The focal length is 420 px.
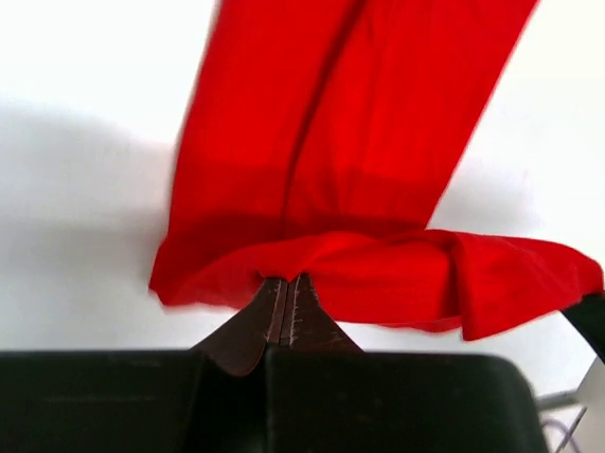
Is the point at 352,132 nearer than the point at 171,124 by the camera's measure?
No

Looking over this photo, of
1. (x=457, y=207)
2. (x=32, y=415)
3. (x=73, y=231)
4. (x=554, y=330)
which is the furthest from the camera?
(x=554, y=330)

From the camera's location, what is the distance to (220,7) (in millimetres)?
204

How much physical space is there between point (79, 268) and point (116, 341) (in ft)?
0.179

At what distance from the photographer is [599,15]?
327mm

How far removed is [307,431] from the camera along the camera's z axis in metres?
0.030

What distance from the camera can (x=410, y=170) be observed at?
297mm

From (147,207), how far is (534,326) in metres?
0.479

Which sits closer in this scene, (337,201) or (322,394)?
(322,394)

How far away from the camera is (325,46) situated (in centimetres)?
23.6

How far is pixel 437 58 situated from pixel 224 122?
0.147 metres

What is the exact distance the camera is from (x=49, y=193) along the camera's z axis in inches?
7.95

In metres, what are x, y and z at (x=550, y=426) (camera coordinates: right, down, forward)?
(0.410, 0.330, 0.671)

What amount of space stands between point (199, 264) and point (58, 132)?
9.7 centimetres

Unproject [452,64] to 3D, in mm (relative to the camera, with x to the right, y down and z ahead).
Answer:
(100, -108, 277)

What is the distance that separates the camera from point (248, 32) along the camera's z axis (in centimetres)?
21.2

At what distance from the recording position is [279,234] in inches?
10.44

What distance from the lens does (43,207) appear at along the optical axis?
0.668 ft

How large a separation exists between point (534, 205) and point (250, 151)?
29.6 centimetres

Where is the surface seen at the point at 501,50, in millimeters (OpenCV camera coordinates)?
(140, -124, 291)

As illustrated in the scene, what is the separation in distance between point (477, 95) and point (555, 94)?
0.313 ft

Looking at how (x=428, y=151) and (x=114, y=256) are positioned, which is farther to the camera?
(x=428, y=151)

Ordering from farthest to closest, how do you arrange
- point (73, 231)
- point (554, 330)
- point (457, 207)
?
point (554, 330), point (457, 207), point (73, 231)
